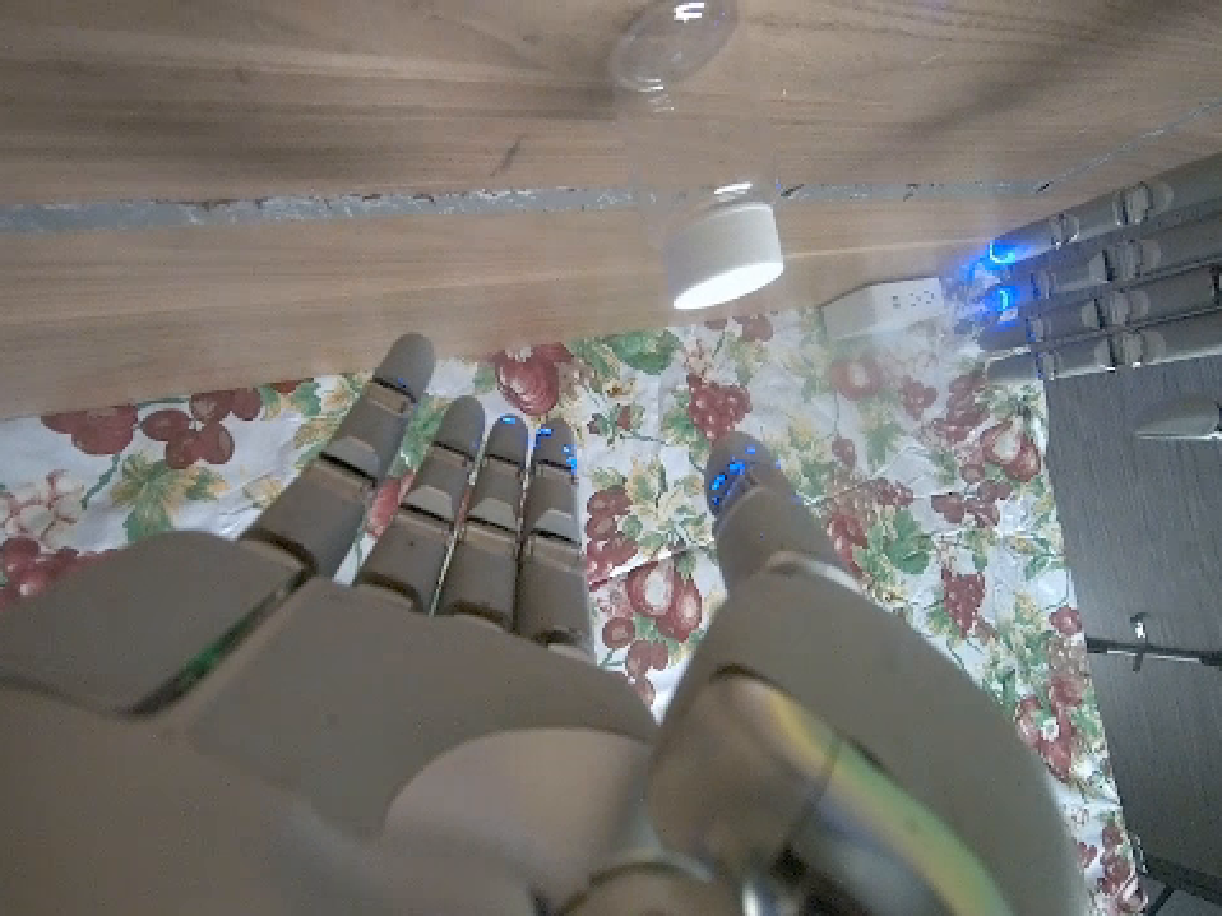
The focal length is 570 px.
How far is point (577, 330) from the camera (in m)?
0.529
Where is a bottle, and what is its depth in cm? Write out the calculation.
Location: (715, 251)
Edges: (632, 165), (769, 136)
Size in the image = √((769 - 632)² + (165 - 136)²) = 140 px
Physical size ≈ 4.4 cm
Distance = focal length × physical size / size in the image = 570 × 4.4 / 140 = 17.9 cm
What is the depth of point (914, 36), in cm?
21.9
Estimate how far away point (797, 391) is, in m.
0.684
